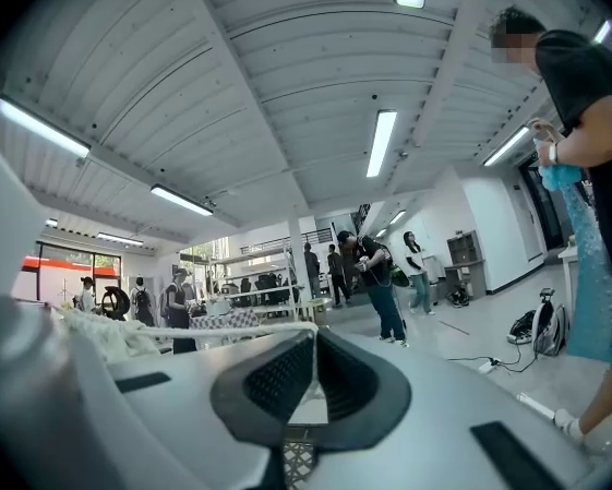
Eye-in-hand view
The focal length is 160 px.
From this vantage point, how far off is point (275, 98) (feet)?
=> Approx. 4.6 ft
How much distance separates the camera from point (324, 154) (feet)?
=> Approx. 7.8 ft
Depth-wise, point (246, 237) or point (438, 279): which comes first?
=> Point (438, 279)
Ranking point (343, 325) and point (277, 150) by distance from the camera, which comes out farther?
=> Point (343, 325)
